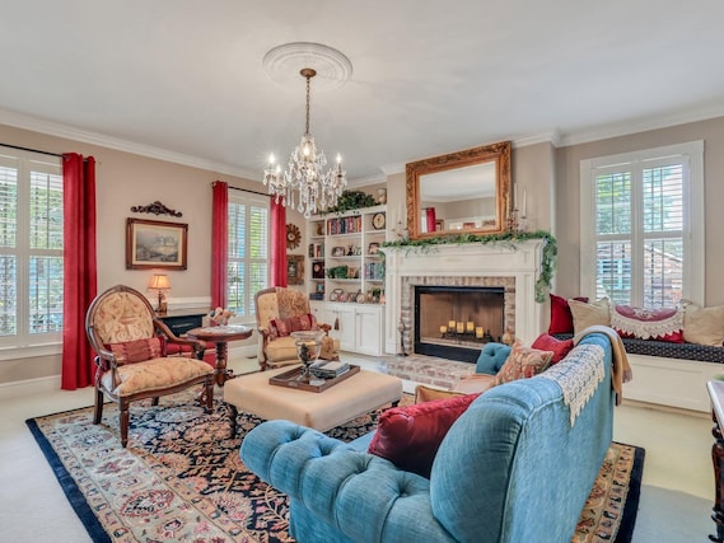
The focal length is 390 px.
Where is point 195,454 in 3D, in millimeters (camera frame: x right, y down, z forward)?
(-1151, 1264, 2672)

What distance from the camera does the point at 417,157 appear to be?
17.5 ft

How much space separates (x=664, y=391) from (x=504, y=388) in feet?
11.8

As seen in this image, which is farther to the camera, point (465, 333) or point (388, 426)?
point (465, 333)

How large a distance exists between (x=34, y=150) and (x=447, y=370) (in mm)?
5190

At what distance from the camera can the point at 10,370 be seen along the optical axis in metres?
3.92

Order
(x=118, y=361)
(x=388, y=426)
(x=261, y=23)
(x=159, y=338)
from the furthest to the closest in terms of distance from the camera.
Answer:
(x=159, y=338), (x=118, y=361), (x=261, y=23), (x=388, y=426)

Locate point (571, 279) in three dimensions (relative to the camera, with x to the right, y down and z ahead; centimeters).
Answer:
(245, 9, 460)

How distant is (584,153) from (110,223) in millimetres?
5635

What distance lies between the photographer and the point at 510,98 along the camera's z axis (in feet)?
11.7

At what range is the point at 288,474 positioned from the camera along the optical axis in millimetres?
1307

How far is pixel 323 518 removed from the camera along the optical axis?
3.91 ft

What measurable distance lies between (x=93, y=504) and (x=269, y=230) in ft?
15.1

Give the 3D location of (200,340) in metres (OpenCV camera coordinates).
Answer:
(-1.59, 0.67, 3.80)

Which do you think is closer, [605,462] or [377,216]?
[605,462]

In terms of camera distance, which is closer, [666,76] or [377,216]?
[666,76]

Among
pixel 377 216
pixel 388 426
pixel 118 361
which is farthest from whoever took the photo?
pixel 377 216

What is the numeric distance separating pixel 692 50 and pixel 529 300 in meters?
2.60

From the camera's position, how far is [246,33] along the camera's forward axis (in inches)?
101

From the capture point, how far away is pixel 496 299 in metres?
5.21

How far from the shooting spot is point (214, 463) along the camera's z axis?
2556mm

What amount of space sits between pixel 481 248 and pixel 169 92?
375 centimetres

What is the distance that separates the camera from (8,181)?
155 inches
